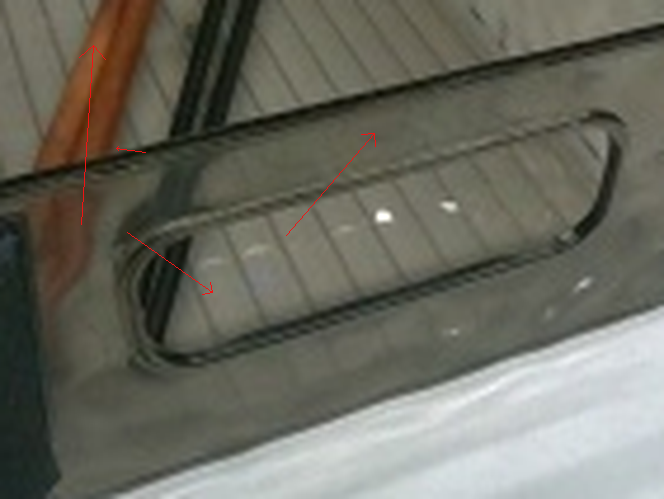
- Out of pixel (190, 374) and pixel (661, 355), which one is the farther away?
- pixel (661, 355)
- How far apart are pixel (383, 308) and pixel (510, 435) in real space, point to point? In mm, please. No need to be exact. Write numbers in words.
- thirty-nine millimetres
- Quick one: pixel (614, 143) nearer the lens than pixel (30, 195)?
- nope
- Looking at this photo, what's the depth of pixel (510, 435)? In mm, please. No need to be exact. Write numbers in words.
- one hundred ninety-five millimetres
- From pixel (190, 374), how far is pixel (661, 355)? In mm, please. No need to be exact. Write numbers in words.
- ninety-seven millimetres
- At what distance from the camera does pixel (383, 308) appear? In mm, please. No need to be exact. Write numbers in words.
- one hundred seventy-nine millimetres
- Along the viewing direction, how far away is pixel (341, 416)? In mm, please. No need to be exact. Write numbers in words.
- one hundred ninety-eight millimetres
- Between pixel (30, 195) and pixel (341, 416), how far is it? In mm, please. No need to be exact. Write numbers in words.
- eighty-six millimetres
